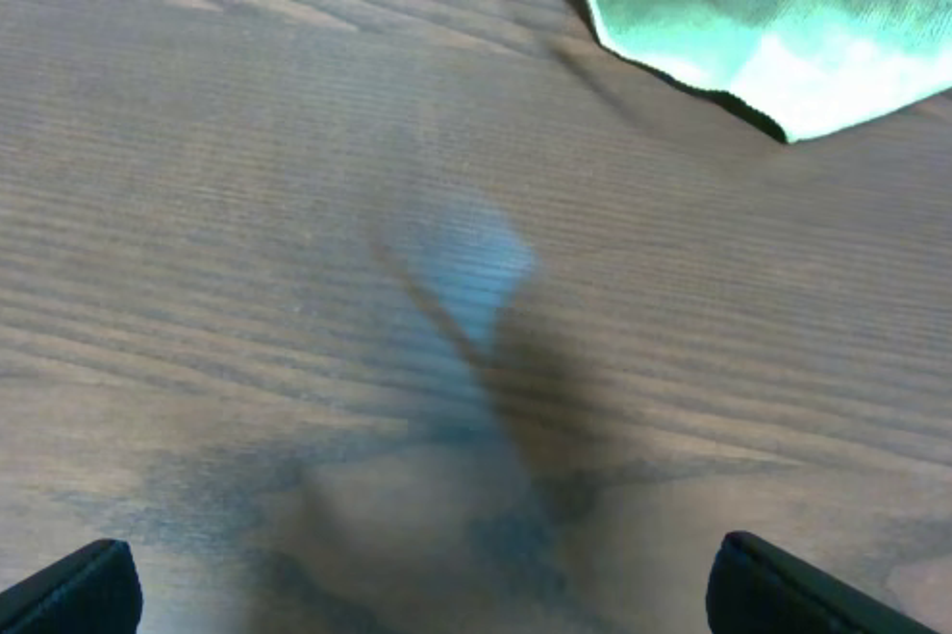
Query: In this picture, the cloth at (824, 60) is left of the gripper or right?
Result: Confirmed: right.
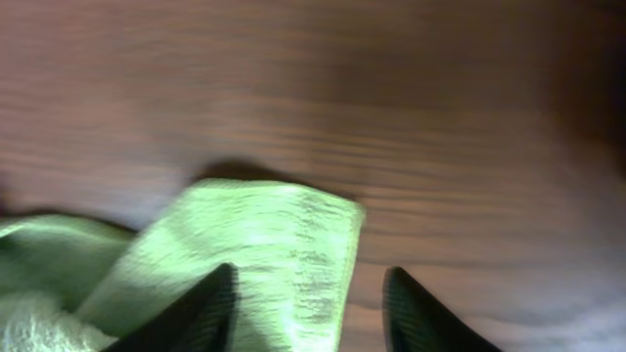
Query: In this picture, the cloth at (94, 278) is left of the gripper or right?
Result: Confirmed: left.
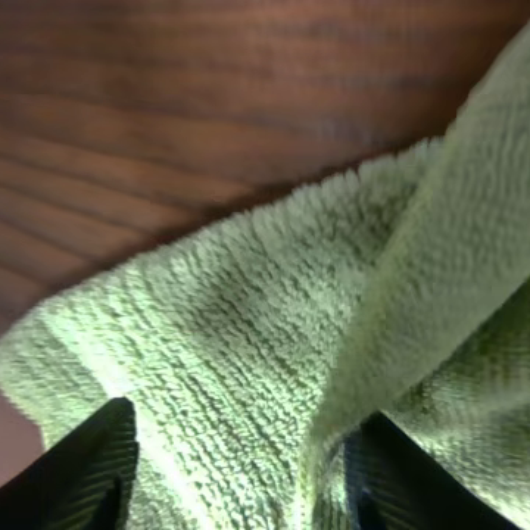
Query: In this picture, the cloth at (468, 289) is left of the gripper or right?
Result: Confirmed: right.
